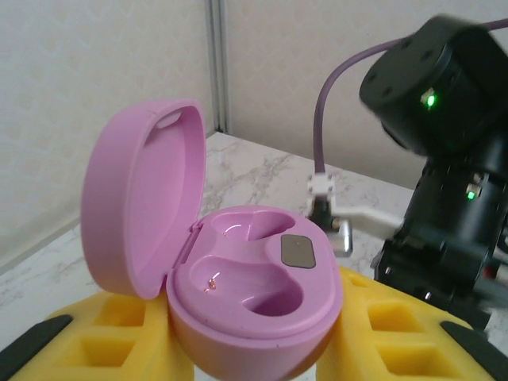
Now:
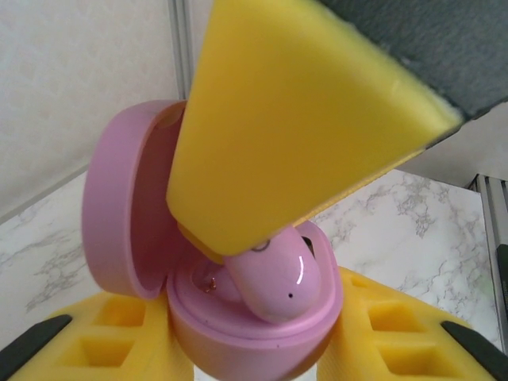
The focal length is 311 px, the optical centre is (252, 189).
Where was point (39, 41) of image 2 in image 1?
[97, 77]
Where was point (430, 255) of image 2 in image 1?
hidden
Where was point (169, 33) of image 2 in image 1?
[207, 62]
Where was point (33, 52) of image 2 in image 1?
[92, 87]
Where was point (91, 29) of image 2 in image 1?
[140, 64]
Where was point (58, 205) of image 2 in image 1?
hidden
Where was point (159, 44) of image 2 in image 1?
[198, 73]
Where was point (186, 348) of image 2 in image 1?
on the gripper
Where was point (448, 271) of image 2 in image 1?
hidden
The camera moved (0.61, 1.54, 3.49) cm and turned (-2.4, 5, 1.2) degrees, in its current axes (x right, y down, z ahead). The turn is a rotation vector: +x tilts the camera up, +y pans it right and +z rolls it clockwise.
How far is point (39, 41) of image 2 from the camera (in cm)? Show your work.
Same point in image 1: (97, 77)
Lens distortion: small
Corrected for the turn = (97, 77) rotated by (2.4, -5, -1.2) degrees = (56, 60)
Shift in y = 60 - 41 = 19 px
Pixels from centre = 60 - 189 = -129 px
Depth = (focal length * move down - pixels from centre * move ahead) / shift = (311 * 1.54 - (-129) * 3.49) / 19 = (478.94 - (-450.21)) / 19 = 929.15 / 19 = 48.9 cm
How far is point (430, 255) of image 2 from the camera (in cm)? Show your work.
Same point in image 1: hidden, so can't triangulate
Depth by eye ~ 47.0 cm
